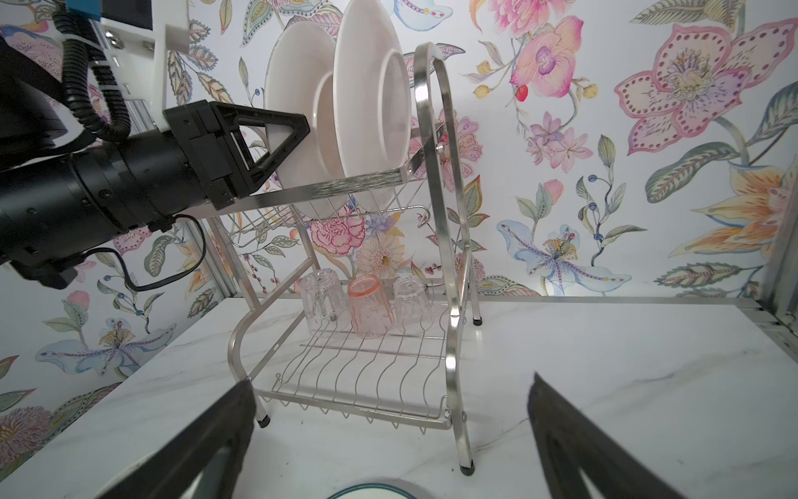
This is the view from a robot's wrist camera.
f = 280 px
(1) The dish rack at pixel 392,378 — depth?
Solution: 45.2 cm
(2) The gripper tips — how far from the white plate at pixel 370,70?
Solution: 23.0 cm
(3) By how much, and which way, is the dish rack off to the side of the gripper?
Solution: Right 1.0 cm
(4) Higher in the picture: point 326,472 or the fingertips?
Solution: The fingertips
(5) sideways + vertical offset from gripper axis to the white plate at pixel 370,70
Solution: Left 1.2 cm; up 9.9 cm
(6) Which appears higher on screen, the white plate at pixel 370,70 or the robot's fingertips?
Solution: The white plate at pixel 370,70
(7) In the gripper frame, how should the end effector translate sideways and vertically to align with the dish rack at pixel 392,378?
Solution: Right 1.0 cm; down 30.9 cm
